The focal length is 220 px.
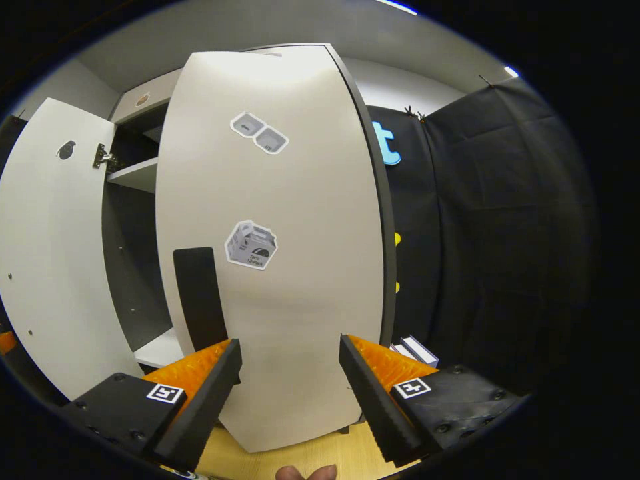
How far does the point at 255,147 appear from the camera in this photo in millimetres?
251

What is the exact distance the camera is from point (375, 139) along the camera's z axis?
280 mm

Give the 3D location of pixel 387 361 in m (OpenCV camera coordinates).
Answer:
(0.042, 0.076, 0.100)

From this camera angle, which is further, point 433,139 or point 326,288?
point 433,139

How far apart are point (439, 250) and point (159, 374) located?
115.5cm

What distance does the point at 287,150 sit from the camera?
260 mm

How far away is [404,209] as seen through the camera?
0.947 metres

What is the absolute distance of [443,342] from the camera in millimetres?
888

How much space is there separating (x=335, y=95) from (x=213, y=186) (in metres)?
0.256

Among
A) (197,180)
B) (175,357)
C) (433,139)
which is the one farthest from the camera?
(433,139)

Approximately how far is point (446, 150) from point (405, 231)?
1.798ft

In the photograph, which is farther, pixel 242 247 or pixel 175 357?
pixel 175 357

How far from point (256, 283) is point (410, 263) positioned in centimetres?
87.3

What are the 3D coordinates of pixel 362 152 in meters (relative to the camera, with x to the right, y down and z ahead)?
(0.064, -0.140, 0.278)

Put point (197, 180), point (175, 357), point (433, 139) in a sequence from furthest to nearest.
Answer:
point (433, 139), point (175, 357), point (197, 180)

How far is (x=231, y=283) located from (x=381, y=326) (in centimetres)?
22.1

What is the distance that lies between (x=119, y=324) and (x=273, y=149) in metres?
0.464

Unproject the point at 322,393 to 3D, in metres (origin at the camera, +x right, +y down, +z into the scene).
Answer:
(0.019, 0.289, 0.271)

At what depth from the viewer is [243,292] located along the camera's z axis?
0.821 ft

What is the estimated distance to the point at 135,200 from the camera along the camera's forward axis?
35.7 cm

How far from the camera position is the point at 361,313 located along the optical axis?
0.276 meters

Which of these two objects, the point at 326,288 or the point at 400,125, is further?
the point at 400,125

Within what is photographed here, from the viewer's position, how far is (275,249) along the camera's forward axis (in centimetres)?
25.7
